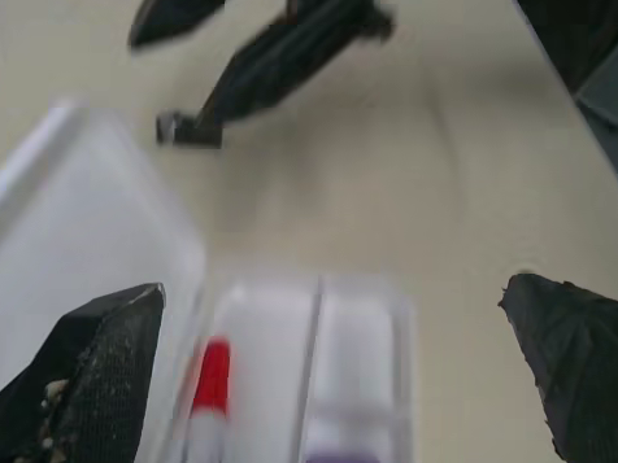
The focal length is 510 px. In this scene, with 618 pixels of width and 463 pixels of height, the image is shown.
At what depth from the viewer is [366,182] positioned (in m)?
0.29

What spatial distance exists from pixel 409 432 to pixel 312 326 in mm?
60

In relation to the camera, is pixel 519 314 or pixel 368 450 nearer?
pixel 519 314

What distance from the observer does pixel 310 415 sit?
197 millimetres

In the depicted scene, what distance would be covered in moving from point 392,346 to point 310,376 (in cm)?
3.8

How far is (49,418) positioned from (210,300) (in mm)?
172

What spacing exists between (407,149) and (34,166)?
0.22 m

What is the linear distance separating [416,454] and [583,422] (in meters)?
0.12

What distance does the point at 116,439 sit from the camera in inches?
2.91

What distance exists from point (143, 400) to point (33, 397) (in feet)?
0.10

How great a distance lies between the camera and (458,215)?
278mm

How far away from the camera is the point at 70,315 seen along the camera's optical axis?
0.08 metres

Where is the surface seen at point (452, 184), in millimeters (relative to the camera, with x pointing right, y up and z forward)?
(81, 26, 296)

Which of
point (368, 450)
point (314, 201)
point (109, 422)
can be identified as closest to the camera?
point (109, 422)

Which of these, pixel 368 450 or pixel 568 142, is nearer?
pixel 368 450

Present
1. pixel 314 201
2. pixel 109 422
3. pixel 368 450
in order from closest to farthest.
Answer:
pixel 109 422 → pixel 368 450 → pixel 314 201

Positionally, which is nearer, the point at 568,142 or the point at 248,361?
the point at 248,361

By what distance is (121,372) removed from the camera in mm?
78

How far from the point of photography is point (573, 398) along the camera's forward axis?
79 millimetres

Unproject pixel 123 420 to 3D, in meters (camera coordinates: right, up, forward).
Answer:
(-0.029, -0.030, 0.078)

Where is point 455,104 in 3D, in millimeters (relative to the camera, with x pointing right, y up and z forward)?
(98, 86, 353)

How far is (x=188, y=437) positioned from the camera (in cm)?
18.0

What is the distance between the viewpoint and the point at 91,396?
2.62 inches
